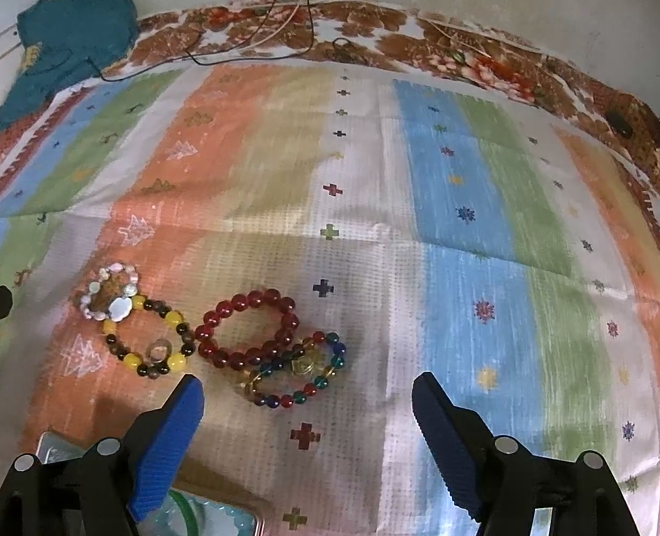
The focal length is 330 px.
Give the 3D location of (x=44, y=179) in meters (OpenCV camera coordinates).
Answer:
(-0.409, -0.143, 0.332)

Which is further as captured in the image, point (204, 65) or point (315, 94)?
point (204, 65)

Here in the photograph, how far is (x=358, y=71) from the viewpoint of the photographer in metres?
0.524

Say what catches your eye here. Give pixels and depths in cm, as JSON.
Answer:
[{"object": "striped patterned cloth", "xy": [475, 280], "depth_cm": 28.2}]

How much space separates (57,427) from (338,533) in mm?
225

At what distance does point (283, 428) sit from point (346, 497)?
0.064 m

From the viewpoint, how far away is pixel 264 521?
0.526 ft

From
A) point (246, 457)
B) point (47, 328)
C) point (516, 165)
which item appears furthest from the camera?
point (516, 165)

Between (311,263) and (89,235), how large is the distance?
23.6 centimetres

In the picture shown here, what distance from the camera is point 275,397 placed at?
0.702 feet

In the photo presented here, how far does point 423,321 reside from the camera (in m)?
0.255

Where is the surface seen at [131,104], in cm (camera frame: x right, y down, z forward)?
(-33.0, -28.9, 43.7)

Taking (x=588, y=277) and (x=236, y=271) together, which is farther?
(x=588, y=277)

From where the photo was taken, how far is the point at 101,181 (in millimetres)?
326

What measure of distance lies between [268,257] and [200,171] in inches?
5.85

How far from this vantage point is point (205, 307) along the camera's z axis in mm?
251

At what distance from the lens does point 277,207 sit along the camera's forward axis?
0.310 metres

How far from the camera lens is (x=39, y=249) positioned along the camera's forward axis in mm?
262
